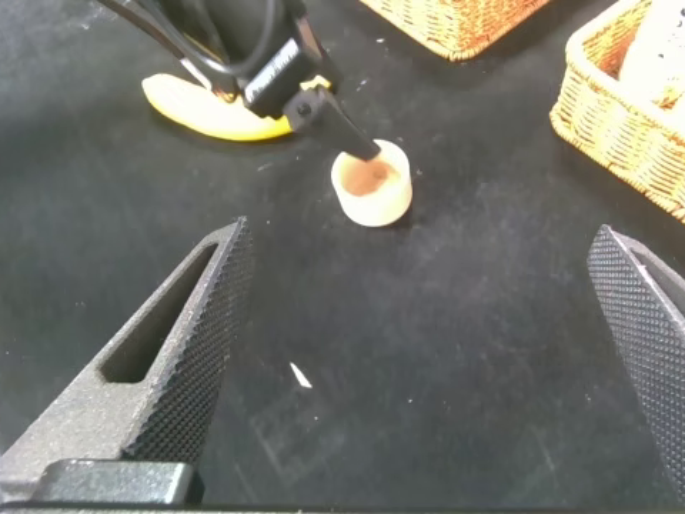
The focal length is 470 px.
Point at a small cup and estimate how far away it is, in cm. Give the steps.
Position in the image: (371, 183)
Endpoints: (338, 198), (409, 172)
Size in pixels = √((409 − 338)² + (198 − 172)²) = 76 px
Actual size ≈ 5.4 cm
Distance = focal length × actual size ÷ size in pixels = 470 × 5.4 ÷ 76 = 33.4 cm
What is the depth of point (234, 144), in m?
0.409
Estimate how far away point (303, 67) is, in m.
0.252
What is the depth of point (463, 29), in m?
0.392
